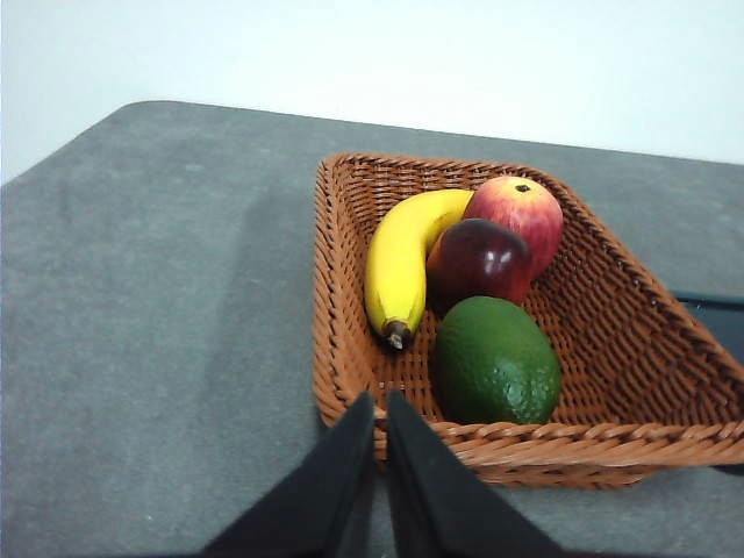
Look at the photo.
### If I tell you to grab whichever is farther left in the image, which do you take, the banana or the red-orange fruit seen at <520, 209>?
The banana.

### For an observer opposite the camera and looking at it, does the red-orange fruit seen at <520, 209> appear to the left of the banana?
Yes.

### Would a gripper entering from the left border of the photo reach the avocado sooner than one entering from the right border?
No.

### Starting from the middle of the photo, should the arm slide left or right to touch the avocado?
Right.

